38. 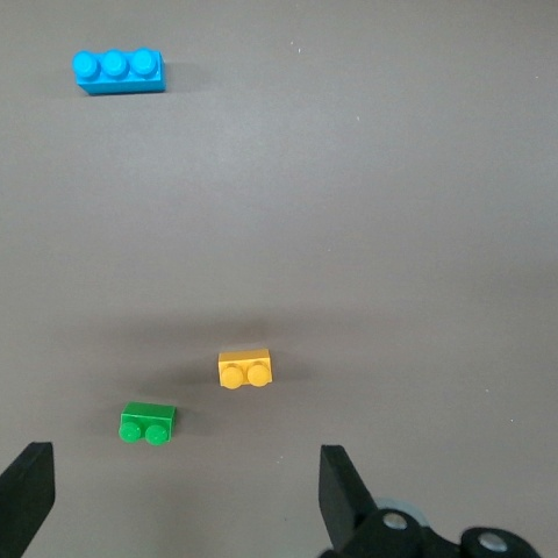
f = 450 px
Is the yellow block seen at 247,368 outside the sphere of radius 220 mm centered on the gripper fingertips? yes
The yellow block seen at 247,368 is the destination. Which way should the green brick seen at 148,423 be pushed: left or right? right
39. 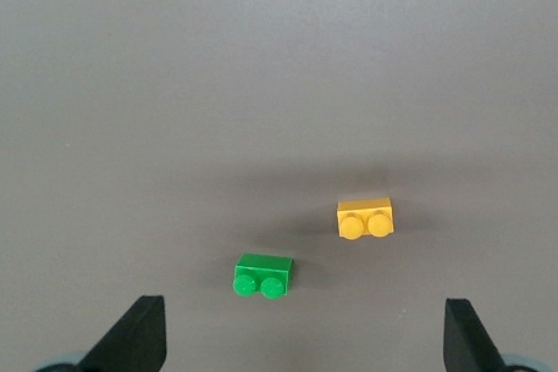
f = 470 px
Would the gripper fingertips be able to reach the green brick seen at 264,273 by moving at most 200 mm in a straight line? no
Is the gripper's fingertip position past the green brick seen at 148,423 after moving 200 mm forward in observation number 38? no
